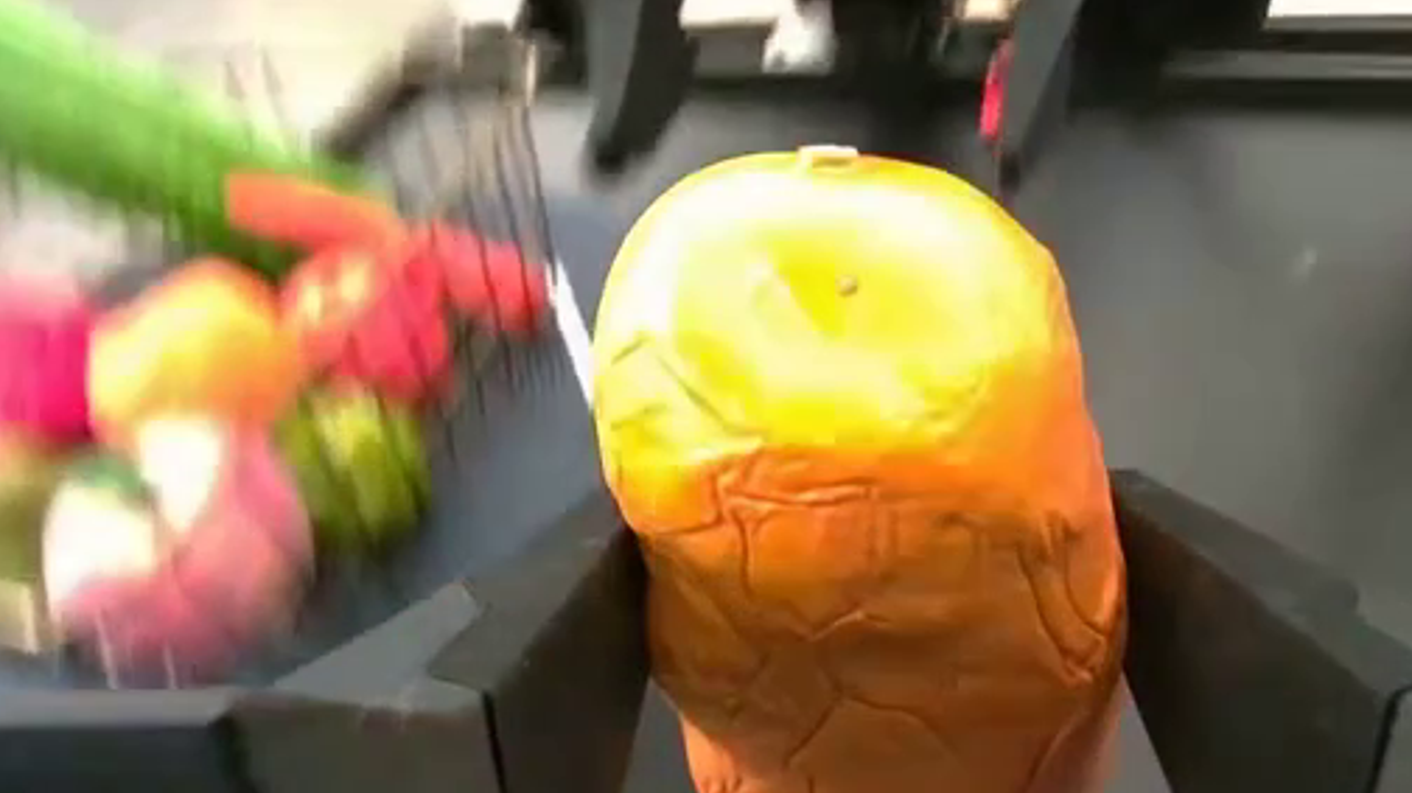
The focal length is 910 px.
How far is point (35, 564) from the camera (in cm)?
32.8
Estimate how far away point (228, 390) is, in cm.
33.4
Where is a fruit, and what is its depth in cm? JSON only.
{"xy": [855, 472], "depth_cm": 7.7}
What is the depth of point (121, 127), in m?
0.389
